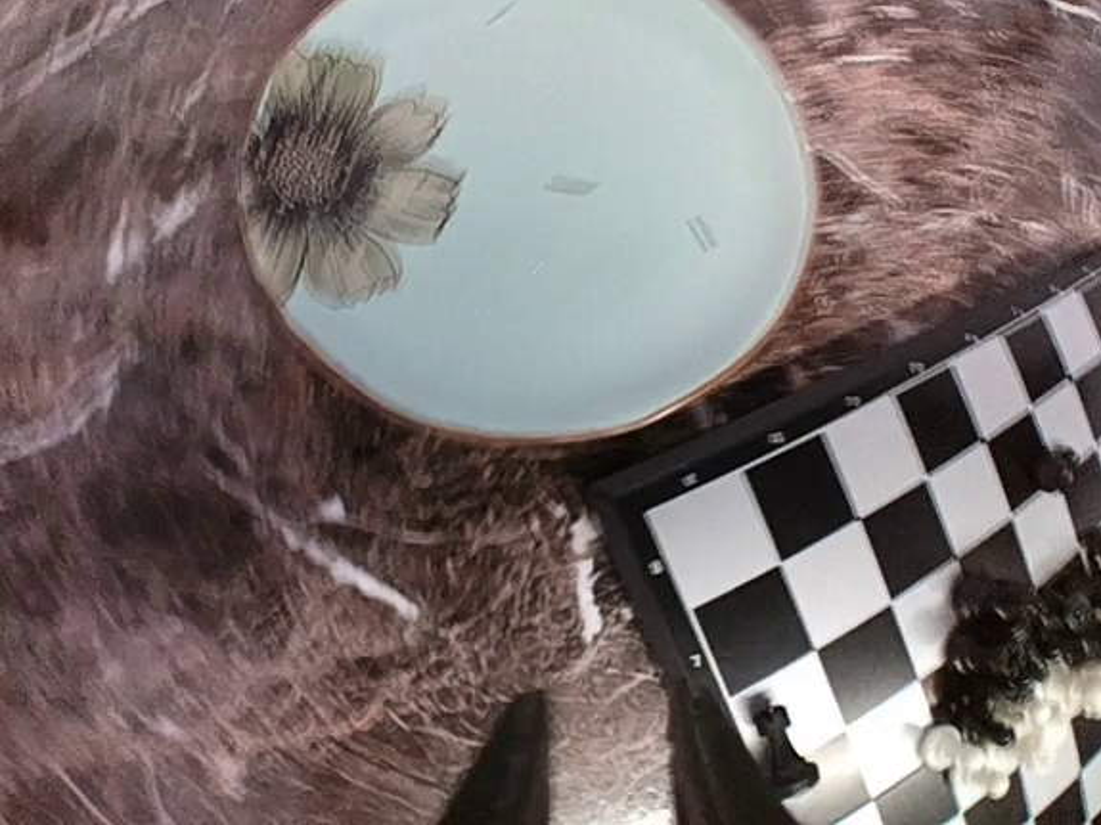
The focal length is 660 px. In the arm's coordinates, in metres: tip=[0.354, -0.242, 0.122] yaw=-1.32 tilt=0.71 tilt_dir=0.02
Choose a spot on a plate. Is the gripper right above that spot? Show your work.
Plate: pixel (529, 188)
Where the gripper would land: (545, 632)
Gap right in the image ≈ -0.006 m
Gap up in the image ≈ 0.144 m
Image right, in the arm's axes = (cos(yaw), sin(yaw)) = (cos(-1.32), sin(-1.32)) = (0.248, -0.969)
Image up, in the arm's axes = (-sin(yaw), cos(yaw)) = (0.969, 0.248)
Move = gap right * image right + gap up * image up = -0.006 * (0.248, -0.969) + 0.144 * (0.969, 0.248) = (0.138, 0.042) m
Goal = tip + move = (0.354, -0.242) + (0.138, 0.042) = (0.492, -0.200) m
Distance to move = sqrt(0.138^2 + 0.042^2) = 0.144 m
Lined up (within 0.02 m)? 0.144 >= 0.02, so no
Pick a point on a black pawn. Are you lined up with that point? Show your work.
Black pawn: pixel (793, 772)
Where the gripper would land: (545, 632)
Gap right in the image ≈ 0.070 m
Gap up in the image ≈ -0.046 m
Image right, in the arm's axes = (cos(yaw), sin(yaw)) = (cos(-1.32), sin(-1.32)) = (0.248, -0.969)
Image up, in the arm's axes = (-sin(yaw), cos(yaw)) = (0.969, 0.248)
Move = gap right * image right + gap up * image up = 0.070 * (0.248, -0.969) + (-0.046) * (0.969, 0.248) = (-0.027, -0.079) m
Goal = tip + move = (0.354, -0.242) + (-0.027, -0.079) = (0.327, -0.321) m
Distance to move = sqrt((-0.027)^2 + (-0.079)^2) = 0.083 m
Lined up (within 0.02 m)? 0.083 >= 0.02, so no
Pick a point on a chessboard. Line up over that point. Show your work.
Chessboard: pixel (789, 548)
Where the gripper would land: (545, 632)
Gap right in the image ≈ 0.074 m
Gap up in the image ≈ 0.024 m
Image right, in the arm's axes = (cos(yaw), sin(yaw)) = (cos(-1.32), sin(-1.32)) = (0.248, -0.969)
Image up, in the arm's axes = (-sin(yaw), cos(yaw)) = (0.969, 0.248)
Move = gap right * image right + gap up * image up = 0.074 * (0.248, -0.969) + 0.024 * (0.969, 0.248) = (0.042, -0.066) m
Goal = tip + move = (0.354, -0.242) + (0.042, -0.066) = (0.396, -0.308) m
Distance to move = sqrt(0.042^2 + (-0.066)^2) = 0.078 m
Lined up before moving (within 0.02 m)? 0.078 >= 0.02, so no
